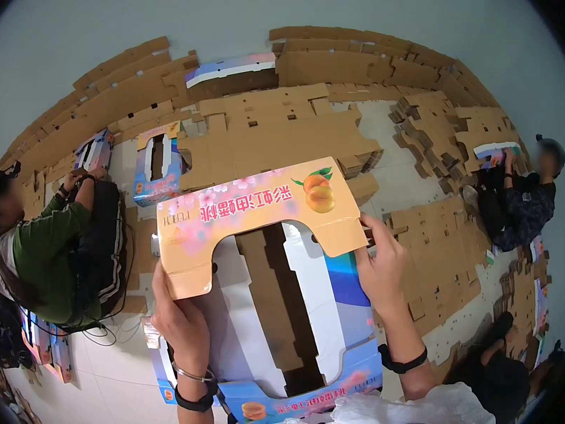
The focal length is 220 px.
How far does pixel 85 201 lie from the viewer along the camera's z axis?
0.558 m

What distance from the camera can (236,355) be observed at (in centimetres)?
24.6

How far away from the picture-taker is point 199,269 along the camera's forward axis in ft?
0.732

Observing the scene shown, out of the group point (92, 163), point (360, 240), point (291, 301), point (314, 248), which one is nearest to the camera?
point (360, 240)

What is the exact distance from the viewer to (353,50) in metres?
1.038

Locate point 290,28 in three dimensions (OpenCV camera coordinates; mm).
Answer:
(59, -944, 823)

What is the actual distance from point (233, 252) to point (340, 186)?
157mm

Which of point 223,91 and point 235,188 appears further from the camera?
point 223,91

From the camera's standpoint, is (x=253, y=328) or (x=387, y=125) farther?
(x=387, y=125)

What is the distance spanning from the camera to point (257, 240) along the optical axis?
1.149ft

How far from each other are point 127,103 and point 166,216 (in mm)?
1210

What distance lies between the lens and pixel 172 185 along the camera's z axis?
80.8 cm

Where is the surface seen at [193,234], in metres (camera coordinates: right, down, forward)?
(-0.105, 0.027, 0.239)

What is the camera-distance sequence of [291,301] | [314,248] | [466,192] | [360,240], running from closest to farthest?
[360,240], [314,248], [291,301], [466,192]

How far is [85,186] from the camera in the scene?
1.833 feet

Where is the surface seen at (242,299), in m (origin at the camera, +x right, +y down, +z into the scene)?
(-0.049, 0.110, 0.255)

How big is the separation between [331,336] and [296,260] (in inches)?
4.96

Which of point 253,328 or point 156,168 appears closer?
point 253,328

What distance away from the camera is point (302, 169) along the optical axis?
278 mm

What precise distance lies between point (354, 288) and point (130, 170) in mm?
1226

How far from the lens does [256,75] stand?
1.024 metres

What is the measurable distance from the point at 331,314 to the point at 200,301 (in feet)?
0.574

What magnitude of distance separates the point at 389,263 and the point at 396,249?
0.065 feet
